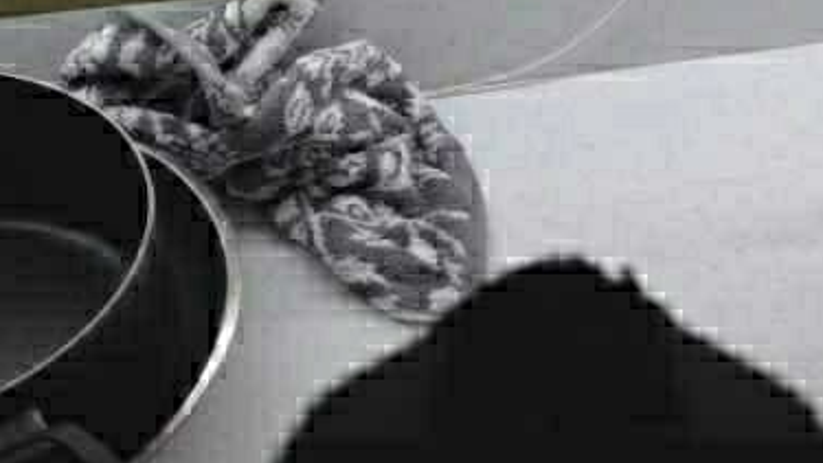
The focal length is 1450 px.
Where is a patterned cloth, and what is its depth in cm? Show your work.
Pixel: (314, 152)
Edge pixels: (166, 26), (481, 245)
Size in the image = √((481 - 166)² + (245 - 26)²) = 384 px
Physical size ≈ 20.1 cm
Depth = focal length × physical size / size in the image = 1450 × 20.1 / 384 = 75.9 cm
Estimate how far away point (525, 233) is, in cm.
80.6
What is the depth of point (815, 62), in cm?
92.9
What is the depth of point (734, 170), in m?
0.85
